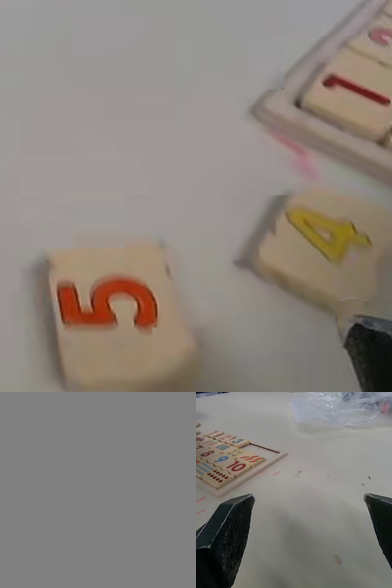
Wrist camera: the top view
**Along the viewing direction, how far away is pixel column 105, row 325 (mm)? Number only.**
134

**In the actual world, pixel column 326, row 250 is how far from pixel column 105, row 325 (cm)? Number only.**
6.1

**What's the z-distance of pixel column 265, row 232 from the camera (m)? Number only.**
0.173

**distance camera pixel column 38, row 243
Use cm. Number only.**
15.1

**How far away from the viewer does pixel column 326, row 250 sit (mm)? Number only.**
167

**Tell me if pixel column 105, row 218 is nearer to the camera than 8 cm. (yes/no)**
No

